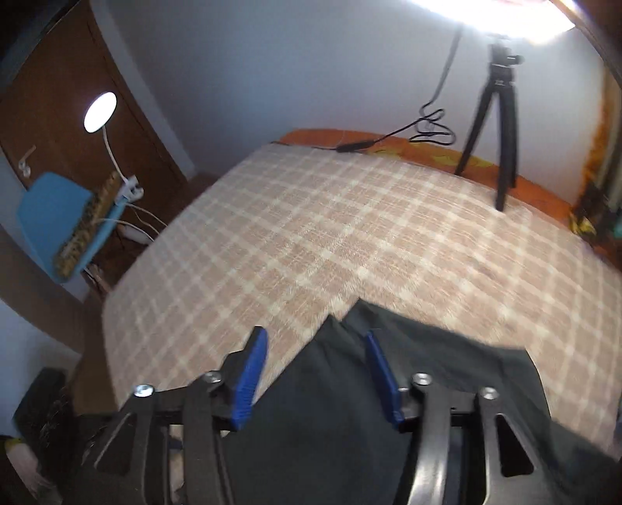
### please estimate depth for the point near (349, 408)
About 0.153 meters.

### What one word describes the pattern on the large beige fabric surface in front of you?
Plaid

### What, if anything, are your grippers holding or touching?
Apparently a dark cloth

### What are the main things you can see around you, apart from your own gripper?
Bed, dark cloth, blue chair, lamp, tripod light, door

